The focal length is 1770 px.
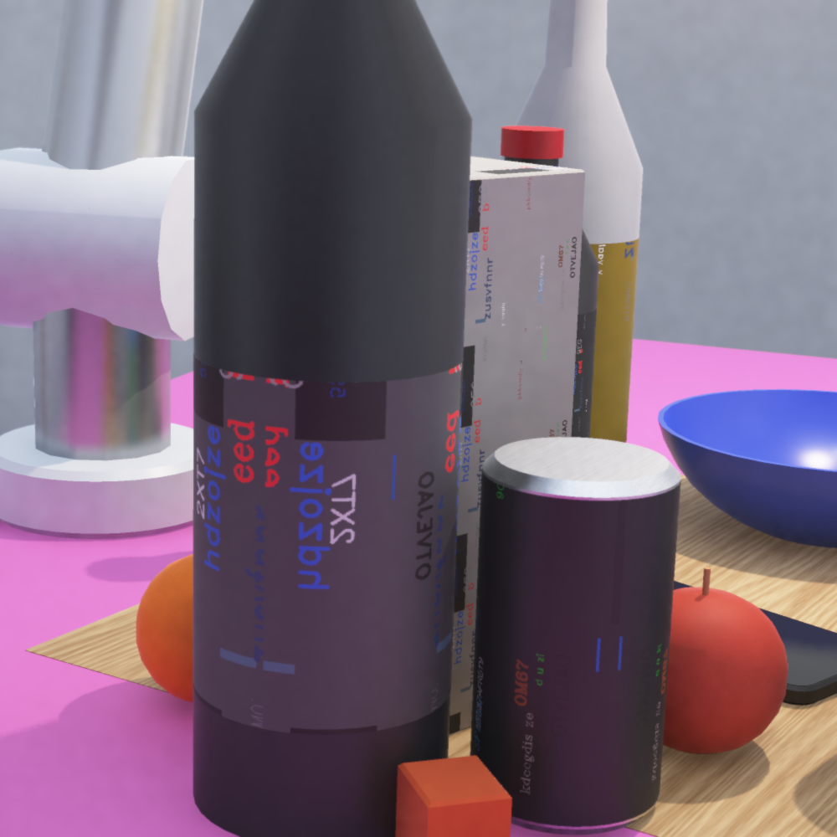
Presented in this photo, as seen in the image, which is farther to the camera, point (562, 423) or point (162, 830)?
point (562, 423)

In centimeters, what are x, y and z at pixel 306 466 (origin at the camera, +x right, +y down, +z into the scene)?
(-3.4, 1.5, 54.5)

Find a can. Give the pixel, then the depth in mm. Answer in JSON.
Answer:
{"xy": [574, 629], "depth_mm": 569}

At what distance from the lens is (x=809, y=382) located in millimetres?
1313

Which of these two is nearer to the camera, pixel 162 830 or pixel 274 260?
pixel 274 260

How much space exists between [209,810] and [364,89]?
24.3 cm

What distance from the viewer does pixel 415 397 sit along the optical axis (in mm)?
550

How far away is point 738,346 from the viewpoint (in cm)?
328.7

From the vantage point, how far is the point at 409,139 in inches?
20.81

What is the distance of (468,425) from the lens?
25.21 inches

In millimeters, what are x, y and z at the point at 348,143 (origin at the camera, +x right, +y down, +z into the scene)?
(-21, -81, 522)

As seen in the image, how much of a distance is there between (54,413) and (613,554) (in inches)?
16.59

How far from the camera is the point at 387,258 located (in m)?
0.534

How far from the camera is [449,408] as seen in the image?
565mm

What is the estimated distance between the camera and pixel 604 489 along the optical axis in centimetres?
56.1

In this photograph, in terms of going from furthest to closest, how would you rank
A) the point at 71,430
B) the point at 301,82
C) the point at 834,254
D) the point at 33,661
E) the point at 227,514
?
1. the point at 834,254
2. the point at 71,430
3. the point at 33,661
4. the point at 227,514
5. the point at 301,82

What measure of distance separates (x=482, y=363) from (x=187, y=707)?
0.587 feet

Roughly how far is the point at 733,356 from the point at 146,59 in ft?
2.152
